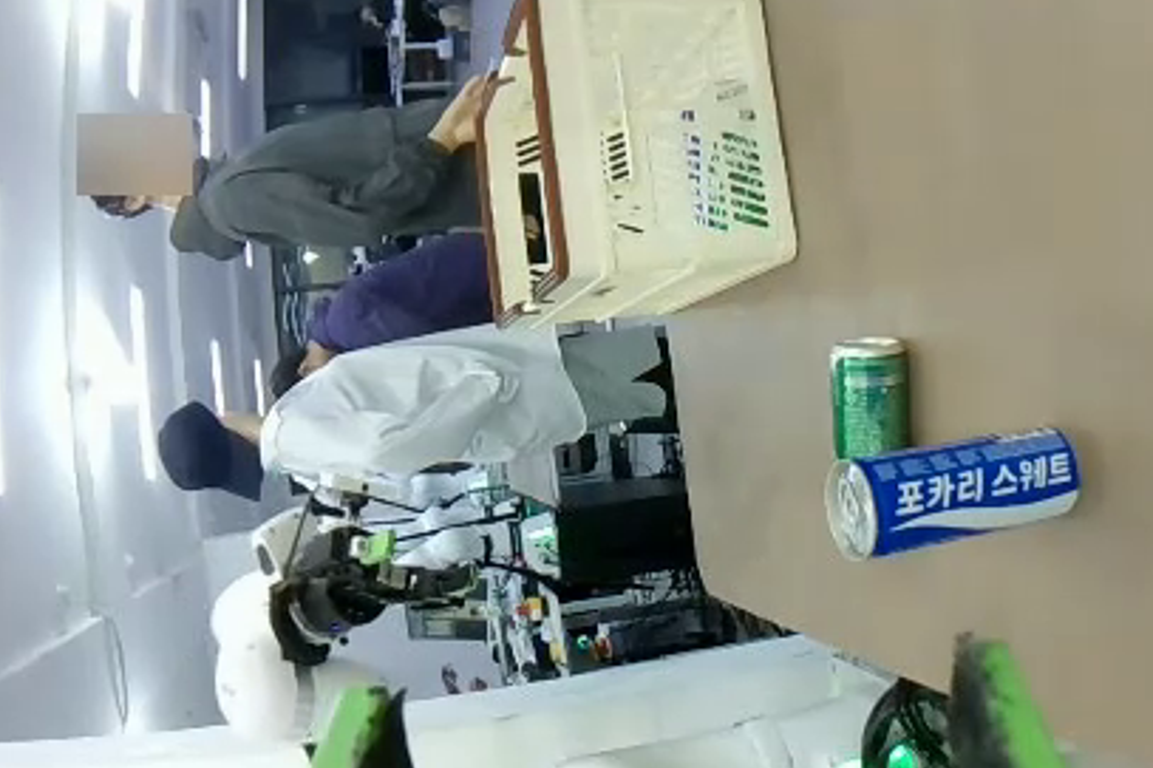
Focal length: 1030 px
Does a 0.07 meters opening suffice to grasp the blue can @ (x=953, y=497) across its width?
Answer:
yep
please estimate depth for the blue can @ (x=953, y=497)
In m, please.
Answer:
0.502
